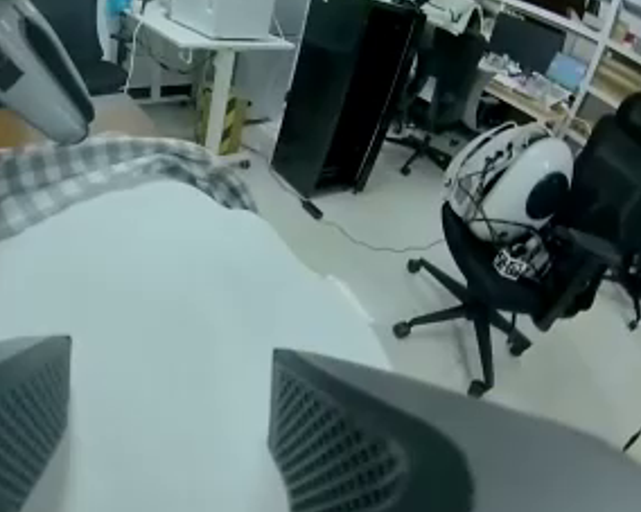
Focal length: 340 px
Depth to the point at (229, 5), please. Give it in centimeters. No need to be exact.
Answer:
108 centimeters
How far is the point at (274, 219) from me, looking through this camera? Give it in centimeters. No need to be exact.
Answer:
165 centimeters
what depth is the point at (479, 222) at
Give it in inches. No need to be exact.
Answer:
47 inches
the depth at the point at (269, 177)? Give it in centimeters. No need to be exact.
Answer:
189 centimeters
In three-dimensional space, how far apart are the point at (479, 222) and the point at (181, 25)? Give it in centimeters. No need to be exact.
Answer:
141 centimeters
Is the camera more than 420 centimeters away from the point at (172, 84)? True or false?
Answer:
False
